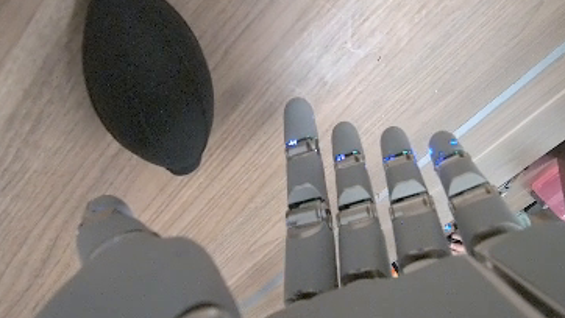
Input: the camera and the surface at (x=528, y=66) less than 76 cm apart? Answer yes or no.
Output: Yes.
Input: From this vantage point, how far off is the surface at (x=53, y=144)?
Output: 18.9 cm.
Input: What is the distance between the camera and the surface at (x=99, y=127)?
Output: 19.4 cm.
Input: If you measured straight from the surface at (x=108, y=128) to the surface at (x=528, y=66) with a ruler, what would you get?
Output: 37.6 cm.
Input: The surface at (x=244, y=293) and the surface at (x=554, y=31): distance?
Output: 41.2 cm.
Input: Quick sanity check: the surface at (x=108, y=128) more than 10 cm out from the camera? Answer yes or no.
Output: Yes.
